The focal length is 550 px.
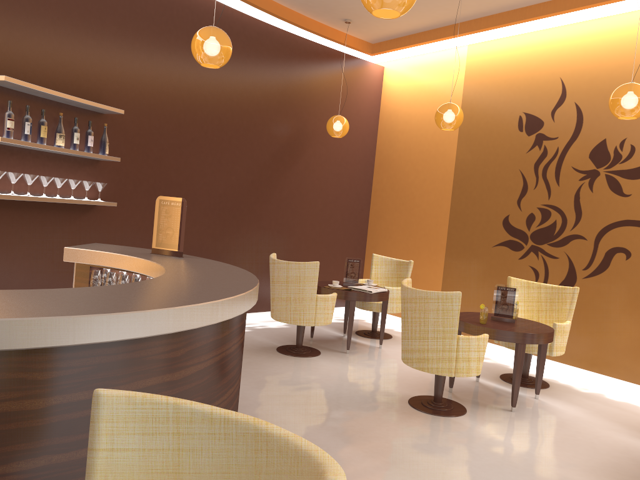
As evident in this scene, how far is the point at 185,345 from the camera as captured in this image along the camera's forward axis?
2.25 m

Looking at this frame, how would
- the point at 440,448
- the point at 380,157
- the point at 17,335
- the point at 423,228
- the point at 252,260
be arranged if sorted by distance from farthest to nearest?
1. the point at 380,157
2. the point at 423,228
3. the point at 252,260
4. the point at 440,448
5. the point at 17,335

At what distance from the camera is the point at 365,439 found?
12.4ft

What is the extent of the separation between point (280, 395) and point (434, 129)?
15.2 feet

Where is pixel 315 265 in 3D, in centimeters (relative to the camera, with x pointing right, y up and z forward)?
(-5, -26, 549)

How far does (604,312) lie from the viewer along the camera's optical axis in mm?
5805

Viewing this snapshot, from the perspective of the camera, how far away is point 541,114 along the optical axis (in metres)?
6.45

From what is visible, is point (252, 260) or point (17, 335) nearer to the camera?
point (17, 335)

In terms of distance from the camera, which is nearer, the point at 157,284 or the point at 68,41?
the point at 157,284

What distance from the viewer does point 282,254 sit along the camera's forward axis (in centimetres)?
754

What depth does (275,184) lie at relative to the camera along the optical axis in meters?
7.34

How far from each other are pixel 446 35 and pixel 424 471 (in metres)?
5.49

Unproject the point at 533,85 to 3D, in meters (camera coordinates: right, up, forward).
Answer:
(2.52, 1.82, 6.54)

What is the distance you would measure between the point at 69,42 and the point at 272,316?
3.19 meters

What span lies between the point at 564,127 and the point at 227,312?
5.18 meters

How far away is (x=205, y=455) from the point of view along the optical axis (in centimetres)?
140

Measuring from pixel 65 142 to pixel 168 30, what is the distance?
1759mm

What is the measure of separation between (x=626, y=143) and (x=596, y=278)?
4.69 feet

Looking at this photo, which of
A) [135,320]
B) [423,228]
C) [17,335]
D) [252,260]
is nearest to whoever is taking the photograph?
[17,335]

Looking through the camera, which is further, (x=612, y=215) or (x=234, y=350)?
(x=612, y=215)

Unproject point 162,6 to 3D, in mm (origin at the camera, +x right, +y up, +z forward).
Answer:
(-1637, 2431, 5772)

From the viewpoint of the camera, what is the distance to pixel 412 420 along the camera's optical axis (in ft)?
13.8

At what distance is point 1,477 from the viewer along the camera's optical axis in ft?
5.79
